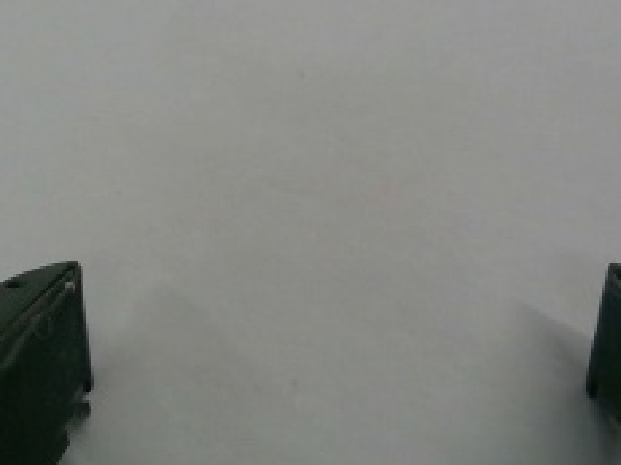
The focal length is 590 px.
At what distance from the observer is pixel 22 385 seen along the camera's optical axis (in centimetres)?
6.5

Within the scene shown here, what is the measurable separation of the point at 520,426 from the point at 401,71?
3.22 inches

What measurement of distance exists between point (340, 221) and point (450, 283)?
0.080 ft

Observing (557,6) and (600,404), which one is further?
(557,6)

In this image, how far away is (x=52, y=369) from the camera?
7.2 cm

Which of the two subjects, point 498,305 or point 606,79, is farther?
point 606,79

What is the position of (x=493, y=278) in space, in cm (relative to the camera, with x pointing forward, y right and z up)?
(11.2, 3.5, -0.9)

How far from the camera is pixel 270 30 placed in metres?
0.142

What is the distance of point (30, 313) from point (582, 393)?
89mm

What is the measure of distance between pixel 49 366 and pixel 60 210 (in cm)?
5.1

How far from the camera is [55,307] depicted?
0.073 meters

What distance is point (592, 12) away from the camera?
5.94 inches

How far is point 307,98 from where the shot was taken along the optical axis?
0.434ft

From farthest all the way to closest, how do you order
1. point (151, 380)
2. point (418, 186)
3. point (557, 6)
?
point (557, 6), point (418, 186), point (151, 380)

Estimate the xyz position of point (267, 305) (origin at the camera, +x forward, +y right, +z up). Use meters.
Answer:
(0.107, -0.008, -0.013)

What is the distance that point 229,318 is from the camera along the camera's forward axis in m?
0.106

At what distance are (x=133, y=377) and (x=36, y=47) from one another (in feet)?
0.281

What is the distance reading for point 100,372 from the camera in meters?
0.100

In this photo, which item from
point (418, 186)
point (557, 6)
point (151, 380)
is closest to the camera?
point (151, 380)

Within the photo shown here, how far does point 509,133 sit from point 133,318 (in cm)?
8.8

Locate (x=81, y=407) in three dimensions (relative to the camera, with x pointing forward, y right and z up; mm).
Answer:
(97, -39, -30)

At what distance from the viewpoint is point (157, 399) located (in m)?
0.098
